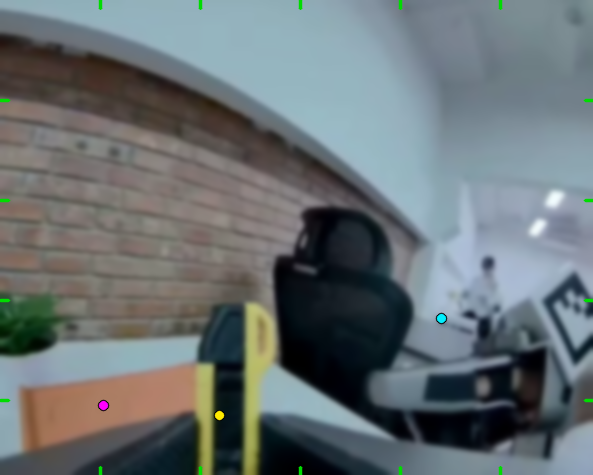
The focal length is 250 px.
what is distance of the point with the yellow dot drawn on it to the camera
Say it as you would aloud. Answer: Eight centimetres.
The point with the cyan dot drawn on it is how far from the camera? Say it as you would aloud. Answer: Three hundred seventeen centimetres.
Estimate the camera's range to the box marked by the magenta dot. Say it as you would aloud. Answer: Seventeen centimetres.
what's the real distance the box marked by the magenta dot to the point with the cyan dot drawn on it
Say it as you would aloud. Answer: Three hundred seventy-eight centimetres.
